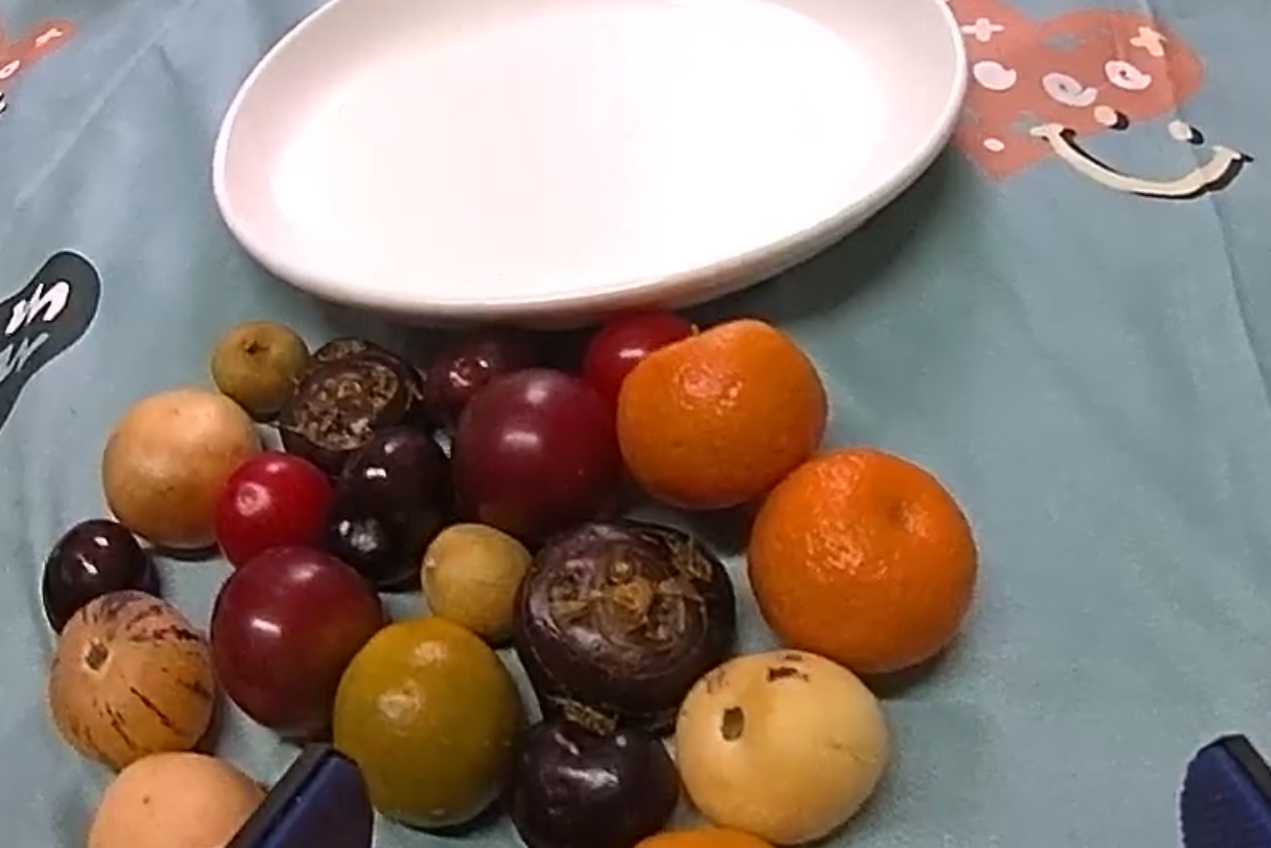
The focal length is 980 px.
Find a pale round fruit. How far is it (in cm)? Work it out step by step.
Pixel: (778, 735)
Opposite edges: (681, 711), (880, 777)
Span in pixels = sqrt((880 - 681)^2 + (777 - 711)^2) = 210 px
True span: about 3.9 cm
Distance from the camera = focal length * true span / span in pixels = 980 * 3.9 / 210 = 18.2 cm
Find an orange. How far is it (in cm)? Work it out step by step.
Pixel: (857, 555)
Opposite edges: (755, 519), (970, 598)
Span in pixels = sqrt((970 - 755)^2 + (598 - 519)^2) = 229 px
True span: about 4.6 cm
Distance from the camera = focal length * true span / span in pixels = 980 * 4.6 / 229 = 19.7 cm
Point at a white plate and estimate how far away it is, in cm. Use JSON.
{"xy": [566, 117], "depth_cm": 32.4}
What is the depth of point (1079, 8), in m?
0.38
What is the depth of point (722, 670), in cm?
18.1
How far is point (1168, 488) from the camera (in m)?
0.23
